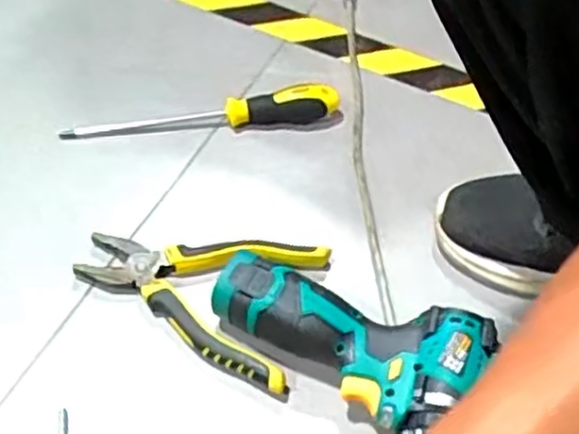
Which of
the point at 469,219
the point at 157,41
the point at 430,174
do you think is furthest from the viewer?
the point at 157,41

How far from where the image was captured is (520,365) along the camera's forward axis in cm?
26.6

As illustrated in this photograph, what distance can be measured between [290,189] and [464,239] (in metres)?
0.163

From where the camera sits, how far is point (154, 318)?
1.756 feet

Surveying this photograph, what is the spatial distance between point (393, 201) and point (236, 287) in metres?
0.173

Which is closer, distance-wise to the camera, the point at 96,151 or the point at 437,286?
the point at 437,286

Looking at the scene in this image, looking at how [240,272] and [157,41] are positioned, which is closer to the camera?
[240,272]

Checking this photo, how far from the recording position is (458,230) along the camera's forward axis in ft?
1.845

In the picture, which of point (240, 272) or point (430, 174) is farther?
point (430, 174)

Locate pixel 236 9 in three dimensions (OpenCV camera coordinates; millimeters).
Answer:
(-54, -212, 744)

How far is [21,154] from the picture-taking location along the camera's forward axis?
24.90 inches

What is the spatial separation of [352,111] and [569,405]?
0.459 m

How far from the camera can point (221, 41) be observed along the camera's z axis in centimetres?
72.0

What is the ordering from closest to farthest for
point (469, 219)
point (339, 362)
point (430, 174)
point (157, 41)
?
point (339, 362), point (469, 219), point (430, 174), point (157, 41)

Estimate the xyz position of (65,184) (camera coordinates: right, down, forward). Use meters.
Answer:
(-0.196, -0.029, 0.643)

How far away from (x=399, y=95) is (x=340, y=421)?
331mm

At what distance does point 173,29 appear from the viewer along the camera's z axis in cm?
73.1

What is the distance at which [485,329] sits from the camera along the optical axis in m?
0.482

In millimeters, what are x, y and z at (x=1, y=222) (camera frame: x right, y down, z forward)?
(-244, 4, 624)

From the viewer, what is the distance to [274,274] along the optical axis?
0.510 metres

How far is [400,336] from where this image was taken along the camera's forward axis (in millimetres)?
494

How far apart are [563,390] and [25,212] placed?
505 mm

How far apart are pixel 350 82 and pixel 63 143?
0.875 ft
